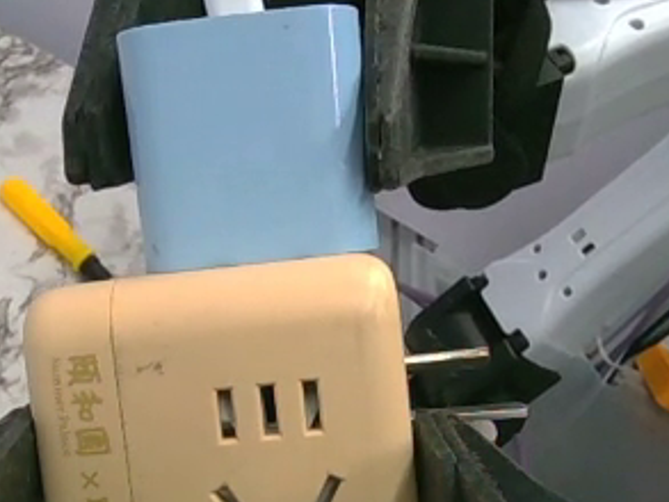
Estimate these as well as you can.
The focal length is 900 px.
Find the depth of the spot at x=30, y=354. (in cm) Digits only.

13.2

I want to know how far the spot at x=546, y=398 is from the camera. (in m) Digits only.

0.809

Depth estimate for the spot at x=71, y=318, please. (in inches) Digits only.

5.1

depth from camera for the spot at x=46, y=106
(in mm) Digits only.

709

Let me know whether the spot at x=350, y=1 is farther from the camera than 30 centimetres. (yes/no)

No

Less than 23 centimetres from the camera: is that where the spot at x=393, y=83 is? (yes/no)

Yes

